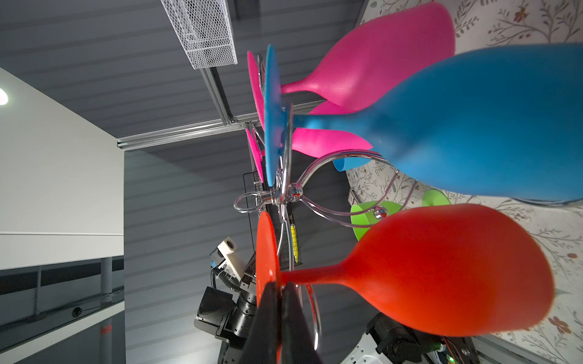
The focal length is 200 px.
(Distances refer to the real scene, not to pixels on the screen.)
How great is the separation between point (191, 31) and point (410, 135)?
46.0 centimetres

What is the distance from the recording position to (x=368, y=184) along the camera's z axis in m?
0.687

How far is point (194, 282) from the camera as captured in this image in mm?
781

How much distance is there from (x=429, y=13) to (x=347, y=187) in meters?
0.759

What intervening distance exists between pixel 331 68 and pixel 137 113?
83.5 centimetres

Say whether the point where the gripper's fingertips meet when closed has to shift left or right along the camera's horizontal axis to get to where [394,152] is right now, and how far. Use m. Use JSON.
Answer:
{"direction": "right", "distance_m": 0.066}

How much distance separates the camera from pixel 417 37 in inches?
6.51

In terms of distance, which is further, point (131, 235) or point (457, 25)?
point (131, 235)

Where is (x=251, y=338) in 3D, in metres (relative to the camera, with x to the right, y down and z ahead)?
(-0.009, 0.046, 0.062)

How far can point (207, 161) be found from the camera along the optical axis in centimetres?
90.5

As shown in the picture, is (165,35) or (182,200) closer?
(165,35)

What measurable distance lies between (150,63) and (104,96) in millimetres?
211

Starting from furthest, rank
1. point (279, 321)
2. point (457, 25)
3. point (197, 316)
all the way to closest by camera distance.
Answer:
point (197, 316), point (457, 25), point (279, 321)

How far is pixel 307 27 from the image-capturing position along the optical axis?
0.595m

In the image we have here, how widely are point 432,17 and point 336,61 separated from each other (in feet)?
0.258

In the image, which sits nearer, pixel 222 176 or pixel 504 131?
pixel 504 131

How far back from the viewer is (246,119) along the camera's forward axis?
930 mm

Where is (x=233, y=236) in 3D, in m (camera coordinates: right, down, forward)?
(-0.193, 0.223, 0.827)

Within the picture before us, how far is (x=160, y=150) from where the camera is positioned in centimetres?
91.4

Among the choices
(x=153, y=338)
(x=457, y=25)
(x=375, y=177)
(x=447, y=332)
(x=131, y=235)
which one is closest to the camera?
(x=447, y=332)

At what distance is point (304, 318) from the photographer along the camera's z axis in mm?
72

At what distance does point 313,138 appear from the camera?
0.275 m

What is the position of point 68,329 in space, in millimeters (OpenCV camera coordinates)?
(-1627, 1093, 1560)

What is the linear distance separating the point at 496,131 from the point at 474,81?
0.023 m

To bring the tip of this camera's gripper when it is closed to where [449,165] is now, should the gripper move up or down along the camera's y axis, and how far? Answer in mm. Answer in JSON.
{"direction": "up", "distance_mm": 56}

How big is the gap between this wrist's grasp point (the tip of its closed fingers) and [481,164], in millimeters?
112

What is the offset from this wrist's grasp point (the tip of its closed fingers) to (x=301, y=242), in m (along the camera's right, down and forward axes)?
(0.084, 0.196, 0.734)
